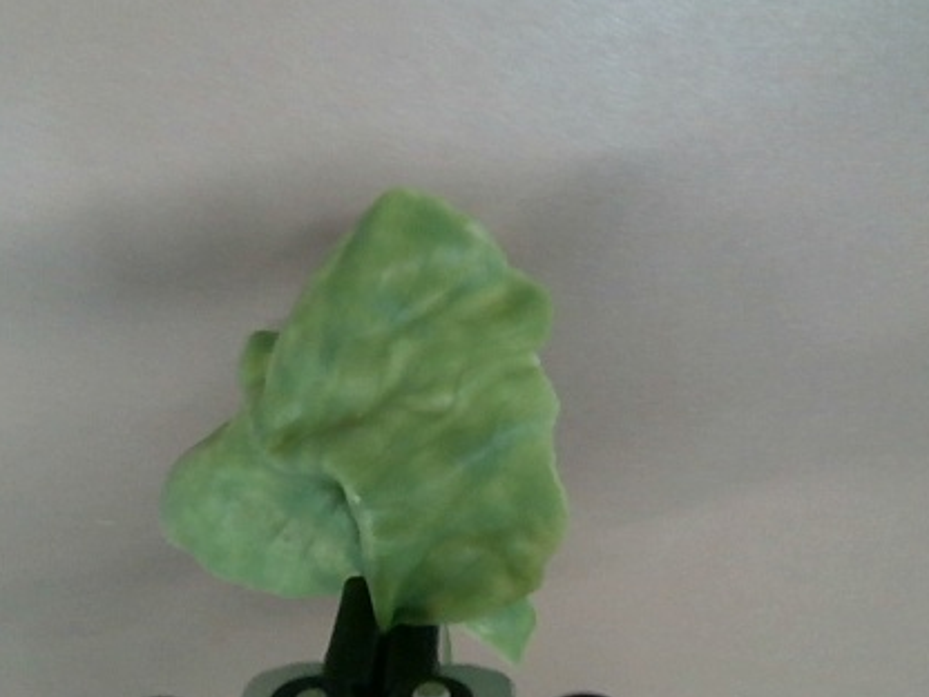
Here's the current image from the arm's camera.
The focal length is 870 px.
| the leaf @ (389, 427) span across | 5.7 cm |
